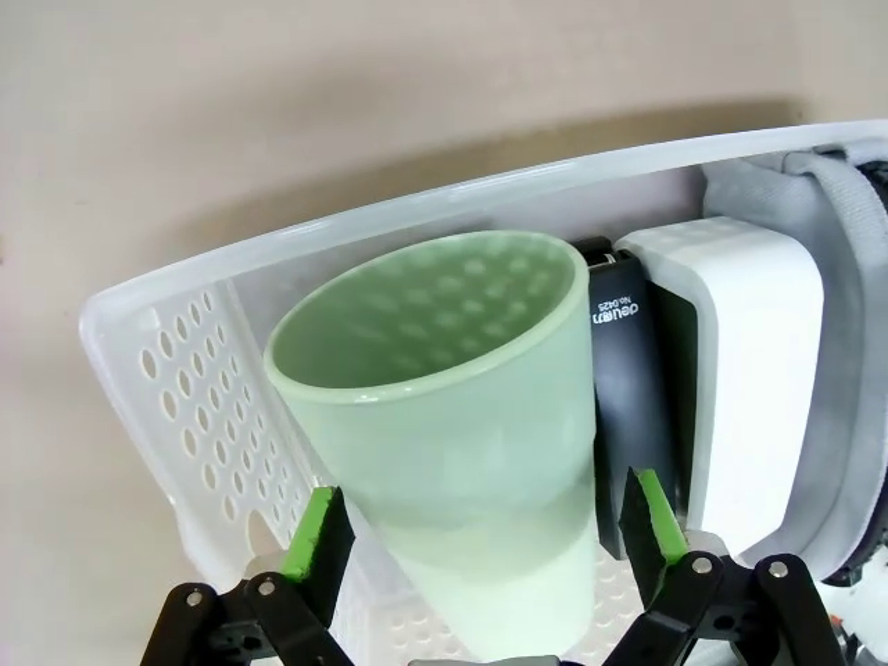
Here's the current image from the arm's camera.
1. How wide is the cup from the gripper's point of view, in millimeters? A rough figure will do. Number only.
69
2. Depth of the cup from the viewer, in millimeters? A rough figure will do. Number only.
137
